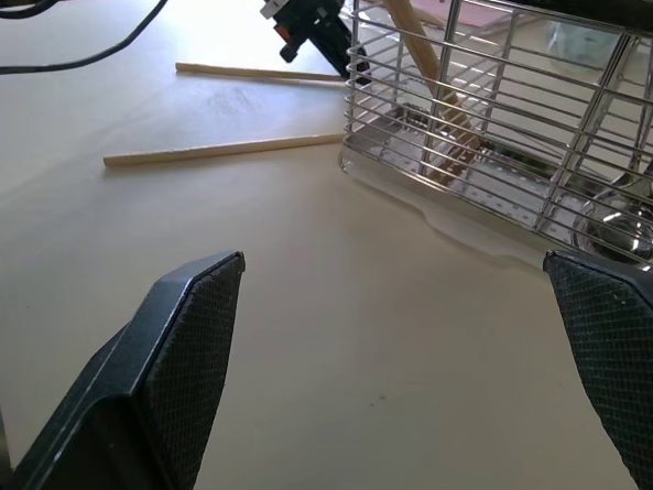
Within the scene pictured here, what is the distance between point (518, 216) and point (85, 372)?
25.6 centimetres

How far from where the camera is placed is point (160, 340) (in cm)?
6.4

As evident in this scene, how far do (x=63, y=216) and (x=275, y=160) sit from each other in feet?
0.486

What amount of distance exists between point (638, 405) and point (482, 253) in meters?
0.198

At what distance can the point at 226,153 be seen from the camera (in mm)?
331

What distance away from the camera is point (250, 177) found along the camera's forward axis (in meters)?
0.312

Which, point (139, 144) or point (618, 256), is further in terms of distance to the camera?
point (139, 144)

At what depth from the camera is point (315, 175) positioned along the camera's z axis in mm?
318

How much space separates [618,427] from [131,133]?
36.6 cm

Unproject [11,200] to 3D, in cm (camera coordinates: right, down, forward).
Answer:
(-20.8, -2.9, 28.4)

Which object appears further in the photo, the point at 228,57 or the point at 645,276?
the point at 228,57

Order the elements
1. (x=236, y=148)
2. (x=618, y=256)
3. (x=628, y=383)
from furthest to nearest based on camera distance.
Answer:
(x=236, y=148)
(x=618, y=256)
(x=628, y=383)

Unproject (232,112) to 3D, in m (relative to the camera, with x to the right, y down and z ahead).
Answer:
(-0.082, -0.117, 0.380)

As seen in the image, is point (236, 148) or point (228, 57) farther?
point (228, 57)

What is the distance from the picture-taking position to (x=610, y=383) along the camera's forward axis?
0.254ft

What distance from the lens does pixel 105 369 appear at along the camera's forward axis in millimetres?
61

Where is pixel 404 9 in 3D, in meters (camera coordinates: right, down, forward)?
(0.042, -0.126, 0.228)

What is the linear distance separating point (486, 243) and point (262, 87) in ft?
0.887

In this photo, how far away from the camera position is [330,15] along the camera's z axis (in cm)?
36.0

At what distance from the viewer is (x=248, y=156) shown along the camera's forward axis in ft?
1.087

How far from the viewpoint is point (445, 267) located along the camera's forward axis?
0.253 m

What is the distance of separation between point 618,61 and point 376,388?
0.558ft

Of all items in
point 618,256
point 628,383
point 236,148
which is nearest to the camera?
point 628,383
